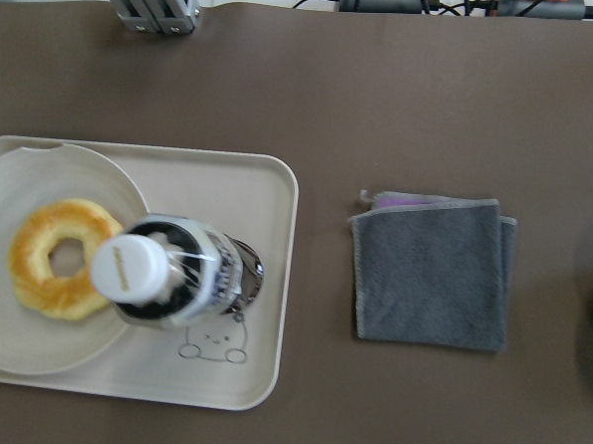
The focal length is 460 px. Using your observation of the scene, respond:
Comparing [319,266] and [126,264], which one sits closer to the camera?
[126,264]

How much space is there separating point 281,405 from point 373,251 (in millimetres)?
153

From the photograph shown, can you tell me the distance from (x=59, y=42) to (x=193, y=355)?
33.2cm

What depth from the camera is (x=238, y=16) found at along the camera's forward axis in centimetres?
44.7

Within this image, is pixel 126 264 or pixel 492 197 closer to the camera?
pixel 126 264

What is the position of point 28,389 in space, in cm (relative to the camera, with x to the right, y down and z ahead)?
(-23.8, 14.9, 41.0)

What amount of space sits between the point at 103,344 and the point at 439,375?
28.3cm

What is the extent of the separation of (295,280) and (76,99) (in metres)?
0.274

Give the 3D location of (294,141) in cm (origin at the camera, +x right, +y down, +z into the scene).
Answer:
(-0.2, -7.4, 42.5)

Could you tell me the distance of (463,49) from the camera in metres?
0.426

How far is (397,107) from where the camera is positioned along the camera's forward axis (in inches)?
16.65

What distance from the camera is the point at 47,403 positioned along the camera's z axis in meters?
0.407

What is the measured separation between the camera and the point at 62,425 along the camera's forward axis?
40.3 cm

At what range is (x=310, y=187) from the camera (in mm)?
418

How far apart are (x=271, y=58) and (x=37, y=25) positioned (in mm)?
239

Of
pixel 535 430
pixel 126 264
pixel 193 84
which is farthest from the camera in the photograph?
pixel 193 84

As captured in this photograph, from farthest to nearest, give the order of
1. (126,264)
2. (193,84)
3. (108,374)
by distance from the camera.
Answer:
1. (193,84)
2. (108,374)
3. (126,264)

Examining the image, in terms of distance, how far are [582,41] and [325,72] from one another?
0.236 meters

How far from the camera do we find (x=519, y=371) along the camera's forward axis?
381 millimetres

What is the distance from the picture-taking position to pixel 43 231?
0.395 metres

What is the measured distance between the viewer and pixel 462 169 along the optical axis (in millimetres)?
410

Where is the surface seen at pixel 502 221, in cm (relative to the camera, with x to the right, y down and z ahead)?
(17.8, 0.0, 39.5)

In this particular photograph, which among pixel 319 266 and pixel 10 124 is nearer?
pixel 319 266
